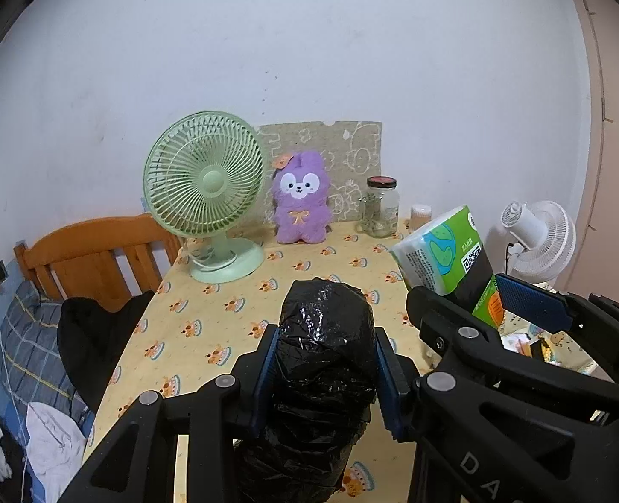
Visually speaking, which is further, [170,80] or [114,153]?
[114,153]

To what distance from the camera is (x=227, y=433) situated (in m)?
0.06

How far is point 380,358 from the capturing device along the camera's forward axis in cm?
8.8

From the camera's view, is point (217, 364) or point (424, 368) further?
point (217, 364)

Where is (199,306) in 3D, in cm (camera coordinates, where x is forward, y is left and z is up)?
(44.1, 20.1, -9.8)

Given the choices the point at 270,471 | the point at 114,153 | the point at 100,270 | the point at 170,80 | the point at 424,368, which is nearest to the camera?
the point at 270,471

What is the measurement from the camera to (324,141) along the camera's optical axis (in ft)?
2.07

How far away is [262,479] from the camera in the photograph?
69 millimetres

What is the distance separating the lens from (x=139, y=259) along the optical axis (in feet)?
2.29

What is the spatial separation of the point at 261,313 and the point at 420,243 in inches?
14.03

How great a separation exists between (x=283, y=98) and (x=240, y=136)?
0.864 ft

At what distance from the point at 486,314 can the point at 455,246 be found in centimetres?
4.5

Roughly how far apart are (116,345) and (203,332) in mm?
544

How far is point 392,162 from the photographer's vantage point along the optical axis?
0.67m

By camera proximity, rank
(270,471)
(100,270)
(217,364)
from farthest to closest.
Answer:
(100,270)
(217,364)
(270,471)

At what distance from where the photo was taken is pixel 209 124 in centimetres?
35.4

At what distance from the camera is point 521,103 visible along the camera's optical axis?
1.838 ft

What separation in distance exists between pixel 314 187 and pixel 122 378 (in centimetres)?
54.3

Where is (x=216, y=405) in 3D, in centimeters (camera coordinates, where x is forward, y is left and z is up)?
(6.1, 2.7, -4.2)

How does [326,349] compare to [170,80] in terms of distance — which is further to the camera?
[170,80]

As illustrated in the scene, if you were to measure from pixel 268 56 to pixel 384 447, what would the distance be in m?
0.77

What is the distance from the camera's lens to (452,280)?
102mm

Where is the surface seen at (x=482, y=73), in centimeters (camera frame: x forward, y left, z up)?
(52.7, -51.0, 55.3)
